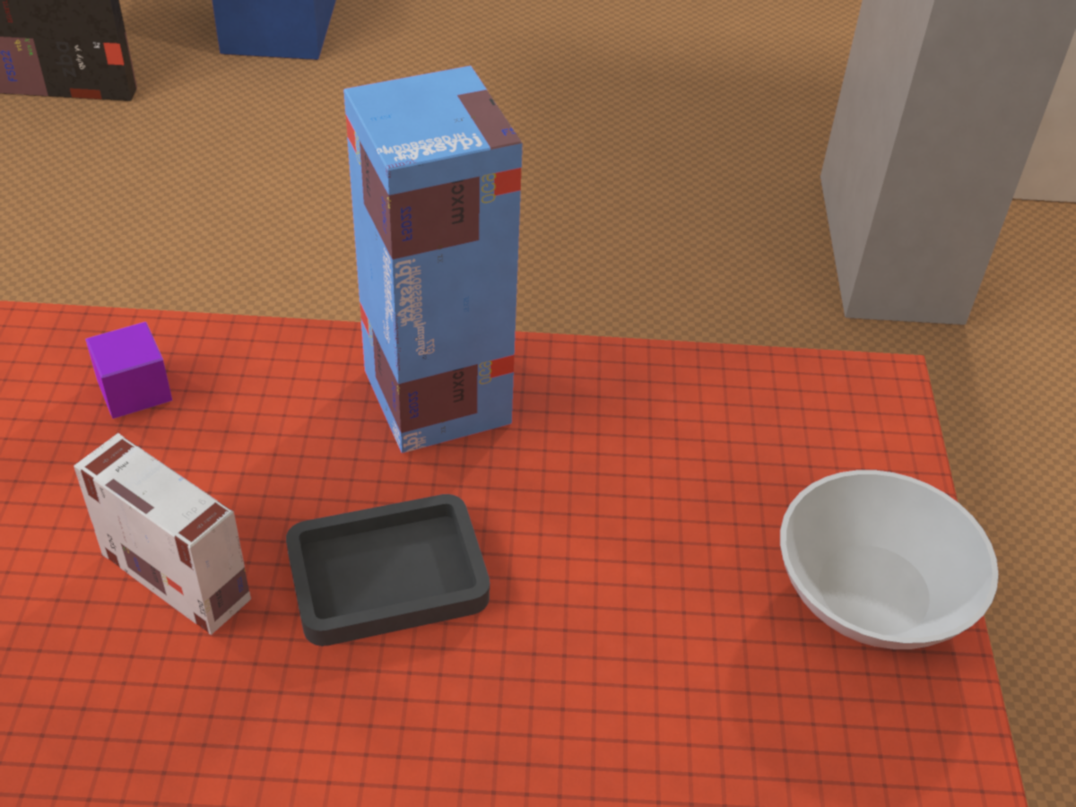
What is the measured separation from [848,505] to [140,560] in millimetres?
387

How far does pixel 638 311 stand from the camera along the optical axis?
6.477ft

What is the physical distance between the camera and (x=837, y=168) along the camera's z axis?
2.10 meters

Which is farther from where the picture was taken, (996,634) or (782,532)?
(996,634)

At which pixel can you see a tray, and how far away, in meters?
[386, 569], 0.720 meters

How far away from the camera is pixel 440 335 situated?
727 mm

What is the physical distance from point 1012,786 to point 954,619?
89mm

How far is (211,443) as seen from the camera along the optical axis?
2.567ft

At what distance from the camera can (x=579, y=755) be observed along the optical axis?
0.65 meters

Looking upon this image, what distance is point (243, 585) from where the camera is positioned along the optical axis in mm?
693

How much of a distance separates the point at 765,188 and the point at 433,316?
1.58 m

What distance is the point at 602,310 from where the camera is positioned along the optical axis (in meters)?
1.97

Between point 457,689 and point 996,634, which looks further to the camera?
point 996,634

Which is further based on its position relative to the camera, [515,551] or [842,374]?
[842,374]

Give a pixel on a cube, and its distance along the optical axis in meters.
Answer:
(129, 369), 0.772 meters

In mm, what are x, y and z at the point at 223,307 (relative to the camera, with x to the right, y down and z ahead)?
(-462, -142, 1944)

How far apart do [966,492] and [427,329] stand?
1219mm

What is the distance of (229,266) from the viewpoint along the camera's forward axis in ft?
6.58

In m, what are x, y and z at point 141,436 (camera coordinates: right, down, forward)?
(-0.235, 0.019, 0.784)
